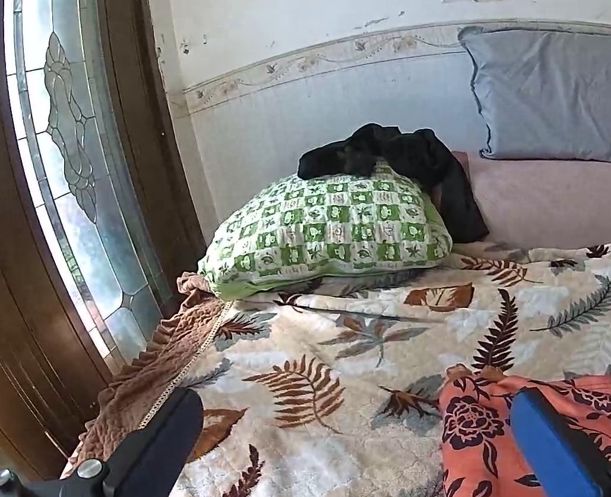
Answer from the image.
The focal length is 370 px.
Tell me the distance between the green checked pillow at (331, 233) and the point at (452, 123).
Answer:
approx. 54.3 cm
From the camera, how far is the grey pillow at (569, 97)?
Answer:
approx. 67.5 cm
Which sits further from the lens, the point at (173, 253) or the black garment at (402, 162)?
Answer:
the point at (173, 253)
